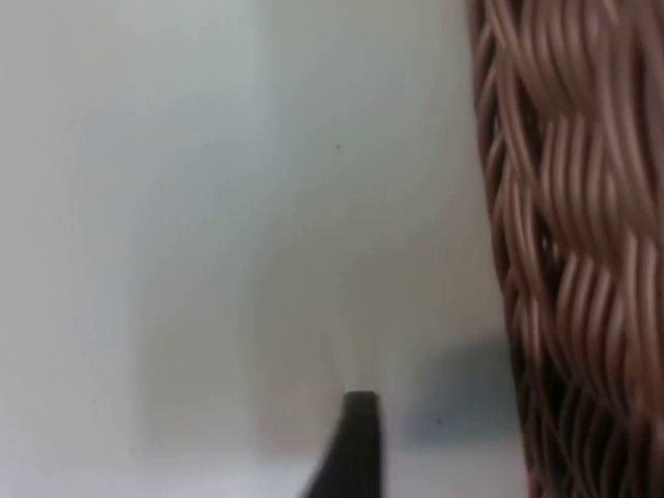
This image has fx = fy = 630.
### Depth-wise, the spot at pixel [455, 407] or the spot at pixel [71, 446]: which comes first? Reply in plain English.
For the spot at pixel [455, 407] versus the spot at pixel [71, 446], closer to the camera is the spot at pixel [71, 446].

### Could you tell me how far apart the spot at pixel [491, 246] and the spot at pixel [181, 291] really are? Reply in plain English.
The spot at pixel [181, 291] lies at a distance from the spot at pixel [491, 246] of about 0.065 meters.

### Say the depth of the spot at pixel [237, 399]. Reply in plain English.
The distance from the camera to the spot at pixel [237, 399] is 0.119 meters.

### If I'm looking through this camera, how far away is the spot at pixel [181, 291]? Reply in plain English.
The estimated depth of the spot at pixel [181, 291] from the camera is 0.112 meters.

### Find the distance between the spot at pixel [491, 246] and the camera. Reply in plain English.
The camera's distance to the spot at pixel [491, 246] comes out to 0.135 meters.

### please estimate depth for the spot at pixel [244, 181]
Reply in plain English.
From the lens, the spot at pixel [244, 181] is about 0.114 meters away.

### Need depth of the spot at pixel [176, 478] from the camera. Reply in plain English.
From the look of it, the spot at pixel [176, 478] is 0.117 meters from the camera.

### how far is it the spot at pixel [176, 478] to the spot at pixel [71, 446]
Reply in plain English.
The real-world distance between the spot at pixel [176, 478] and the spot at pixel [71, 446] is approximately 0.019 meters.

